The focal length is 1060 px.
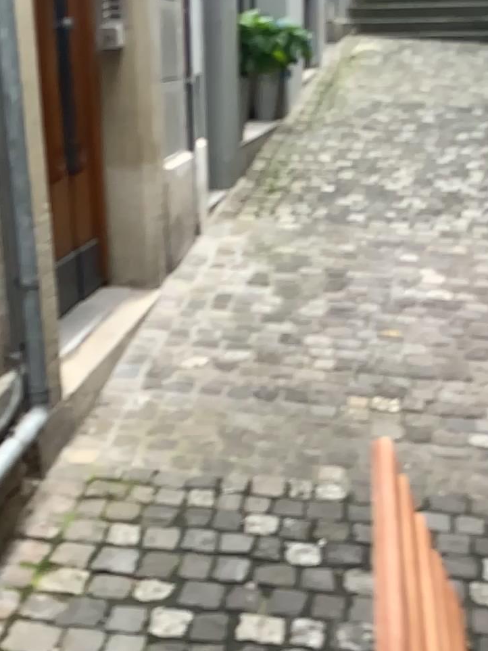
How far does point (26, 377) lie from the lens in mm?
2721

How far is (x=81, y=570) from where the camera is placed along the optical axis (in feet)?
8.05

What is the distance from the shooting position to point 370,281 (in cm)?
447

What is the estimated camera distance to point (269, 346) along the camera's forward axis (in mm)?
3771

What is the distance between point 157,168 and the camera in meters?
4.22

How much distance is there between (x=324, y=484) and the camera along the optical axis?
9.33 ft

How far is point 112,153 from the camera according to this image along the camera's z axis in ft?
13.4

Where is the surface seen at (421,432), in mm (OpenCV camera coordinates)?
(530, 321, 3146)

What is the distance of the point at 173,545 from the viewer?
101 inches

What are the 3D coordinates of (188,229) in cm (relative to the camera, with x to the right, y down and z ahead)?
(-24, -41, 458)

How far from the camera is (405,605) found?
109 cm

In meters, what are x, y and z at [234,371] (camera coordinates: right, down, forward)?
(-0.03, 0.16, 3.56)
